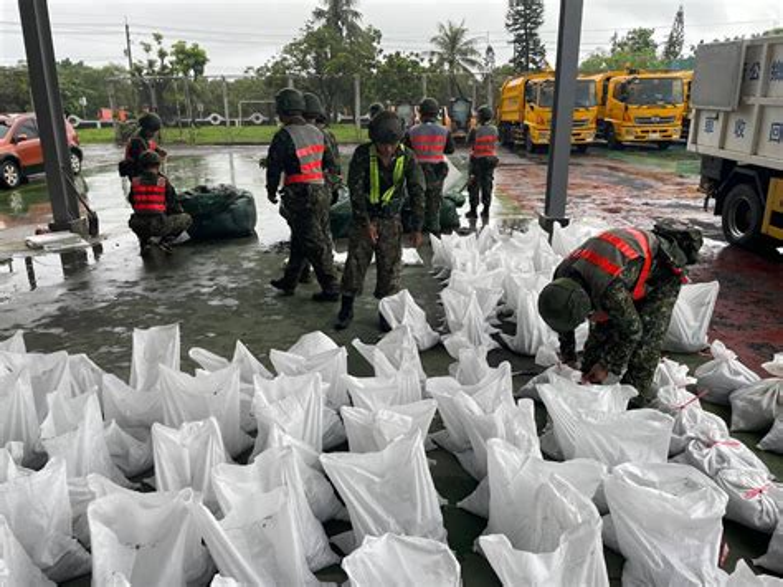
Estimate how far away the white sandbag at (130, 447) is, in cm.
291.8
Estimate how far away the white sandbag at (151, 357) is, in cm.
340.4
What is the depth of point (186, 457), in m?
2.439
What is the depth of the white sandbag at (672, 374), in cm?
335.7
